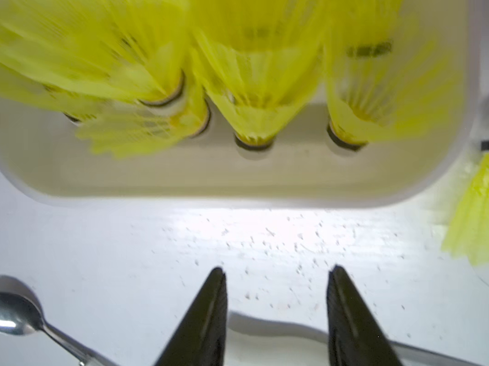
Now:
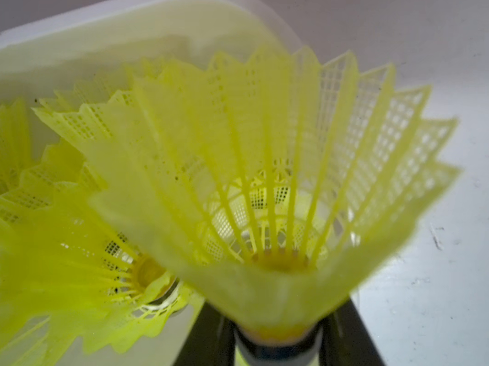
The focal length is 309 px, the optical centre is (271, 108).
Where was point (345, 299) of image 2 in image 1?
on the gripper
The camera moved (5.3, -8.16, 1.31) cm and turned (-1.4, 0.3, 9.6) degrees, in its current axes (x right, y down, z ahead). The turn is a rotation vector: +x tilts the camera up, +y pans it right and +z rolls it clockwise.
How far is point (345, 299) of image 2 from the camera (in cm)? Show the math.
In image 1: it moves with the camera, so can't triangulate
Depth by eye ≈ 7.9 cm
